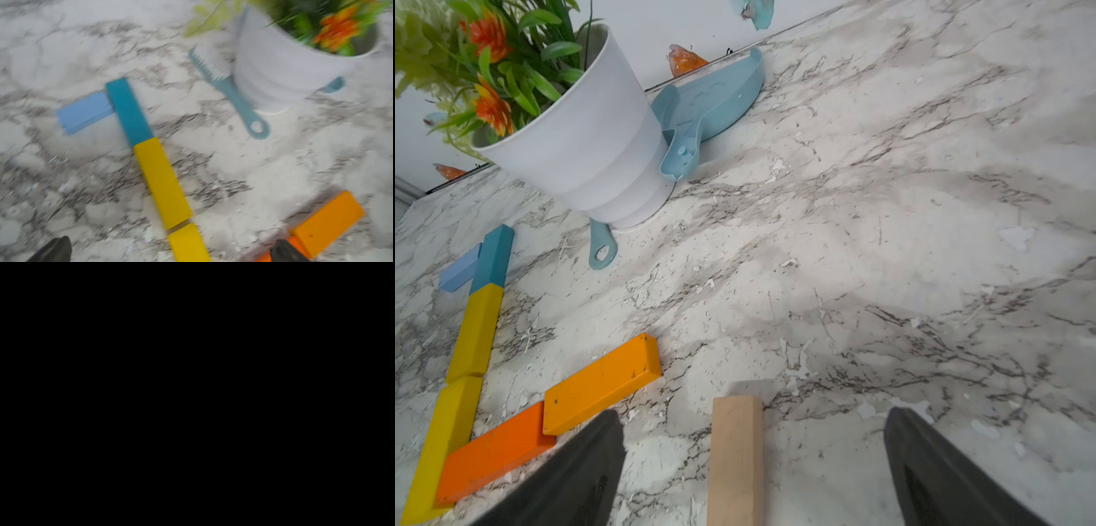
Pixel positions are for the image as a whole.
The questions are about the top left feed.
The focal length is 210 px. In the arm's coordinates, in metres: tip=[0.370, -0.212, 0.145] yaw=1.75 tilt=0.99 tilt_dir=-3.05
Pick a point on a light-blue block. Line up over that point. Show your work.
Light-blue block: pixel (84, 111)
Spot straight below the gripper: (149, 251)
Offset right in the picture ≈ -0.083 m
Offset up in the picture ≈ 0.135 m
Picture right, in the arm's axes = (cos(yaw), sin(yaw)) = (cos(1.75), sin(1.75)) = (-0.178, 0.984)
Picture up, in the arm's axes = (-sin(yaw), cos(yaw)) = (-0.984, -0.178)
Move = offset right × picture right + offset up × picture up = -0.083 × (-0.178, 0.984) + 0.135 × (-0.984, -0.178) = (-0.118, -0.106) m
Goal = tip + move = (0.370, -0.212) + (-0.118, -0.106) = (0.252, -0.318) m
Length of the move = √((-0.118)² + (-0.106)²) = 0.159 m
Lined up before moving (within 0.02 m)? 0.159 ≥ 0.02, so no
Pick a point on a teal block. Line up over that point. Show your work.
Teal block: pixel (129, 111)
Spot straight below the gripper: (149, 251)
Offset right in the picture ≈ -0.031 m
Offset up in the picture ≈ 0.139 m
Picture right, in the arm's axes = (cos(yaw), sin(yaw)) = (cos(1.75), sin(1.75)) = (-0.178, 0.984)
Picture up, in the arm's axes = (-sin(yaw), cos(yaw)) = (-0.984, -0.178)
Move = offset right × picture right + offset up × picture up = -0.031 × (-0.178, 0.984) + 0.139 × (-0.984, -0.178) = (-0.131, -0.055) m
Goal = tip + move = (0.370, -0.212) + (-0.131, -0.055) = (0.239, -0.267) m
Length of the move = √((-0.131)² + (-0.055)²) = 0.142 m
Lined up before moving (within 0.02 m)? 0.142 ≥ 0.02, so no
